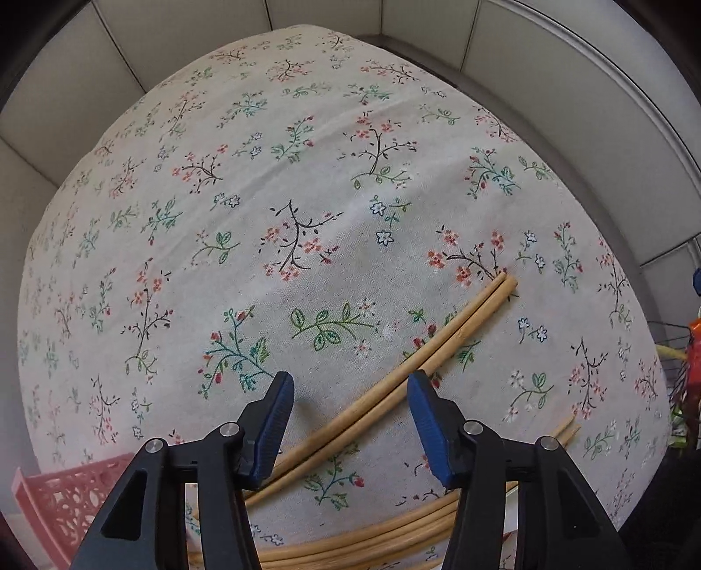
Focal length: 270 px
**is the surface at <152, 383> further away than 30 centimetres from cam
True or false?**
false

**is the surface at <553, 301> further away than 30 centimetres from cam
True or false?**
false

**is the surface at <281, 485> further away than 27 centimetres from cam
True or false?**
false

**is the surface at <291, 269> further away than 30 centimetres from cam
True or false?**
false

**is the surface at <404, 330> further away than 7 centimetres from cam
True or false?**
true

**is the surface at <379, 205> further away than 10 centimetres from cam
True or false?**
true

